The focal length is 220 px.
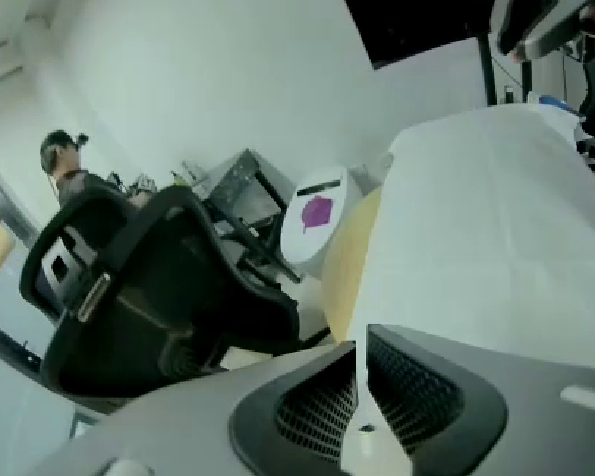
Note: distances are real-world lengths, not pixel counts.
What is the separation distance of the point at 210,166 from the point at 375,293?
161.6 centimetres

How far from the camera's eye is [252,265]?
959mm

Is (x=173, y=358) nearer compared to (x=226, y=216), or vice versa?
(x=173, y=358)

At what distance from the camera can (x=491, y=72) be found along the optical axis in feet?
1.69

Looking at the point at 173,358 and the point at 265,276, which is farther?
the point at 265,276

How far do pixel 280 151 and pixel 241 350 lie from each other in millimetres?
1139

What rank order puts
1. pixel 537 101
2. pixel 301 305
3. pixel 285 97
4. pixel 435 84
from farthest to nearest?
pixel 301 305 → pixel 285 97 → pixel 435 84 → pixel 537 101

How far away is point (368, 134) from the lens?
1.14 metres

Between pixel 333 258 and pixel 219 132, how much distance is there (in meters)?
1.23

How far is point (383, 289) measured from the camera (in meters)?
0.23

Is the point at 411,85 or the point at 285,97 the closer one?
the point at 411,85

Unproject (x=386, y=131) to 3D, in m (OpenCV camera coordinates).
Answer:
(0.480, -0.614, 1.097)

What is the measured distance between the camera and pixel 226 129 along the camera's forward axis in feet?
4.35

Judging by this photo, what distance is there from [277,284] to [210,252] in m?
0.51

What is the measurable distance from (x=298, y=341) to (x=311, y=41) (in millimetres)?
1304

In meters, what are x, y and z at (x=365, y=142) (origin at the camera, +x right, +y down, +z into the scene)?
(0.381, -0.564, 1.182)

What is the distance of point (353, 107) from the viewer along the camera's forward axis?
3.451 feet

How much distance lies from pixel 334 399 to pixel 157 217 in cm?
44.4

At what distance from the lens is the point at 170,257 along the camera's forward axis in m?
0.46

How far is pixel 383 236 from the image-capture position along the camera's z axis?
268 mm

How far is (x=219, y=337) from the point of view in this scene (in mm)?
553

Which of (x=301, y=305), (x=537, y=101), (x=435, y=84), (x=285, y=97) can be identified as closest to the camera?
(x=537, y=101)

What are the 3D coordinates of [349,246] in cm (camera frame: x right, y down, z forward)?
(12.7, 2.3, 53.7)
